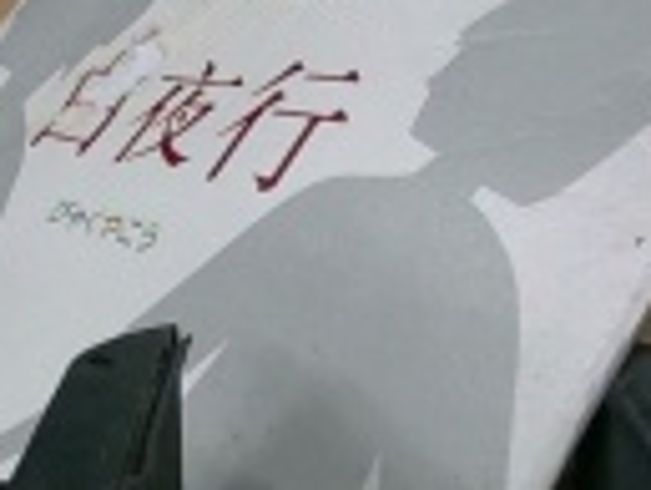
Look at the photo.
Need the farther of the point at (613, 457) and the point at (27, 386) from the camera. the point at (27, 386)
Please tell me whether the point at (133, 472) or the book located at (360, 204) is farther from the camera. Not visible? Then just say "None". the book located at (360, 204)
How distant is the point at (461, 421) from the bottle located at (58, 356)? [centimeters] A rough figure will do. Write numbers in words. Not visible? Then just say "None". None
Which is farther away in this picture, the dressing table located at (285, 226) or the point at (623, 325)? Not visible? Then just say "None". None
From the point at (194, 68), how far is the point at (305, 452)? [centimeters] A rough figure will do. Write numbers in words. eight centimetres
